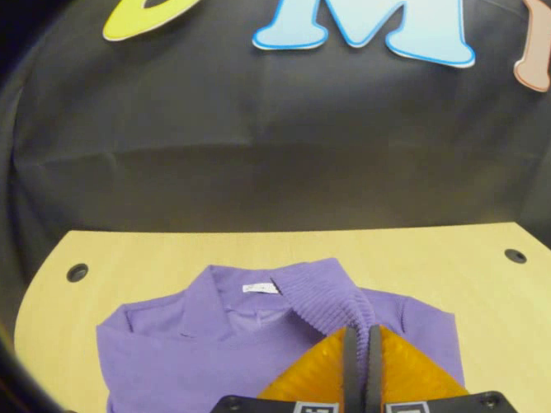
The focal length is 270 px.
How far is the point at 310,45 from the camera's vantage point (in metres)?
0.359

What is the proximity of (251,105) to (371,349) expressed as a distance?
43.0cm

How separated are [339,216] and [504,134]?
41.7 cm

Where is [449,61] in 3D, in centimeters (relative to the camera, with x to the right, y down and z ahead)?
(27.3, -30.1, 32.1)

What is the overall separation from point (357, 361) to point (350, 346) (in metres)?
0.010

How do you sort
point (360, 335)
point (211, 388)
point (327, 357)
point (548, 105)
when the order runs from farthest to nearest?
point (548, 105) → point (211, 388) → point (360, 335) → point (327, 357)

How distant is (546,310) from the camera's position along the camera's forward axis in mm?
221

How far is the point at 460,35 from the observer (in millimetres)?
287

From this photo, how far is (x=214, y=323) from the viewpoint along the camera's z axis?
1.015 feet

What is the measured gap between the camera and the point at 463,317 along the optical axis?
0.270 meters

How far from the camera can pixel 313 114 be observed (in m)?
0.415

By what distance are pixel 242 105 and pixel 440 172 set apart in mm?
407

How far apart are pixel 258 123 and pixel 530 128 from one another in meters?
0.591

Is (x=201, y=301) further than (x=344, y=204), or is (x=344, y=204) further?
(x=344, y=204)

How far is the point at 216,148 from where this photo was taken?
46.5 cm

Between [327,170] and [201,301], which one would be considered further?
[327,170]

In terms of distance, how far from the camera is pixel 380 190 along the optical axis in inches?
18.73

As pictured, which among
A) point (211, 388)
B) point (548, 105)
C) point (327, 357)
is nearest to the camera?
point (327, 357)

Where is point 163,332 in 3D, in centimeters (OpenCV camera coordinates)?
(-16.3, 17.8, 29.0)

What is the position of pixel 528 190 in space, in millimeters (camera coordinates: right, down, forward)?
(620, -55, 432)

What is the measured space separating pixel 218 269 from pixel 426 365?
1.177 feet

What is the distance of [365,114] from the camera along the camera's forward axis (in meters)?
0.402
